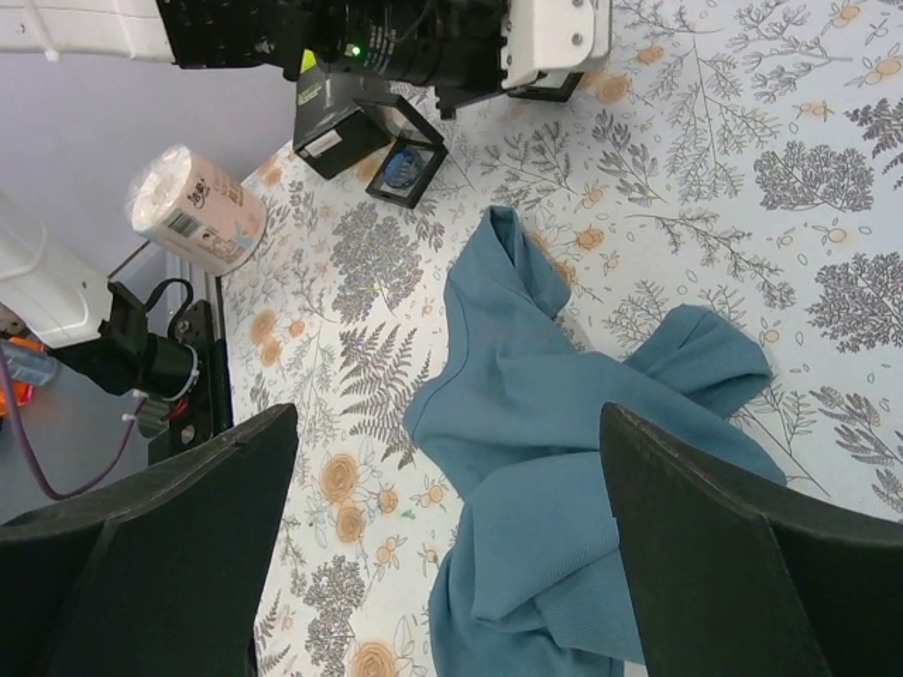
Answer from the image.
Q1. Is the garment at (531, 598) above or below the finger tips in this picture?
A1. below

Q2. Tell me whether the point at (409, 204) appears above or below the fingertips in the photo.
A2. above

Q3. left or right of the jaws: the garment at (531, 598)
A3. right

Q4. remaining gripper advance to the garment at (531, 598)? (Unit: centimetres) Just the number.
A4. 0.6

